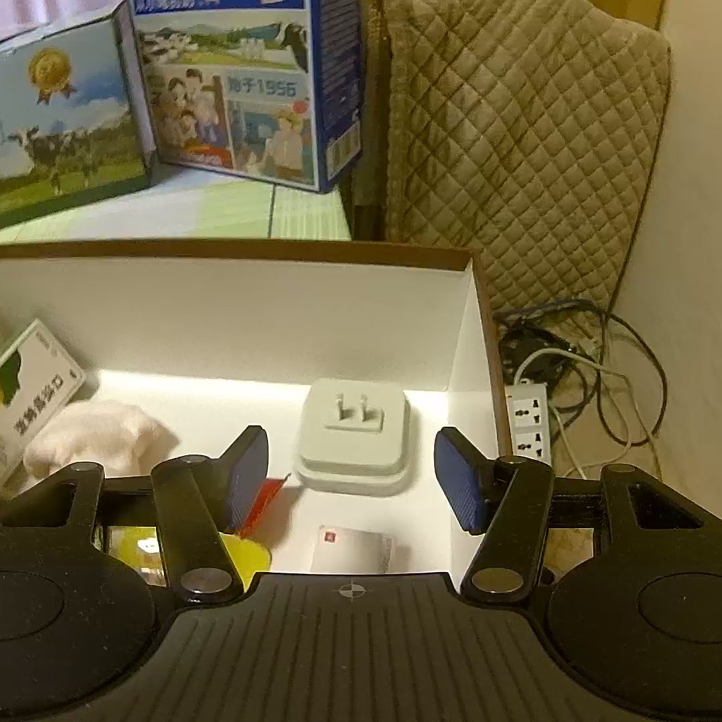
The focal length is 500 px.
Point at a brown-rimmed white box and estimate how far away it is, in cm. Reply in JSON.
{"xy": [220, 291], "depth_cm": 26.9}
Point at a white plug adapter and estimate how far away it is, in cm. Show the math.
Position in the image: (356, 434)
Edges: (299, 431), (411, 441)
Apparent size = √((411 - 299)² + (441 - 431)²) = 112 px
Actual size ≈ 6.2 cm
Depth = focal length × actual size / apparent size = 500 × 6.2 / 112 = 27.7 cm
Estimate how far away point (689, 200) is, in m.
0.557
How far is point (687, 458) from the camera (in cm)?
59.7
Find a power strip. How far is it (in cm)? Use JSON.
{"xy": [532, 417], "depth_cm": 57.8}
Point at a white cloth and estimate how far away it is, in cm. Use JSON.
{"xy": [101, 434], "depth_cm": 24.7}
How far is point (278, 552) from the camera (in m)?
0.250
